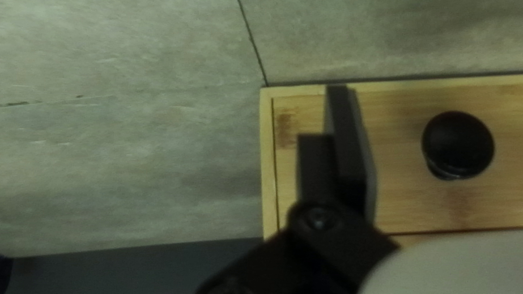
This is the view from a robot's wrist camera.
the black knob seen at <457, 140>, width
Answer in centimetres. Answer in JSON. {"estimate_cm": 3.0}
